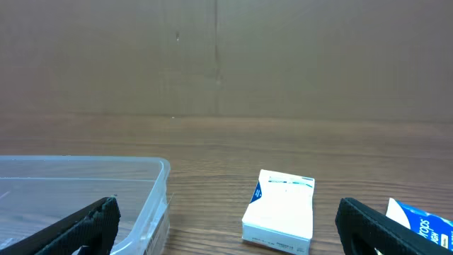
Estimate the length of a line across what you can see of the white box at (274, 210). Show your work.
Physical span ~ 7.8 cm
Edge pixels: (248, 206), (312, 217)
Span in the image = sqrt((312 - 248)**2 + (217 - 206)**2) = 65 px
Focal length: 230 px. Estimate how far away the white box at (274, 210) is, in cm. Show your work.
Depth = focal length * physical span / span in the image = 230 * 7.8 / 65 = 27.6 cm
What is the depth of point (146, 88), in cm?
65.4
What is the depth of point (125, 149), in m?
0.51
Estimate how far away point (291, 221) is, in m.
0.27
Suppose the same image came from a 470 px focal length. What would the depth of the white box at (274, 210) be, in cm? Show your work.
Depth = focal length * physical span / span in the image = 470 * 7.8 / 65 = 56.4 cm
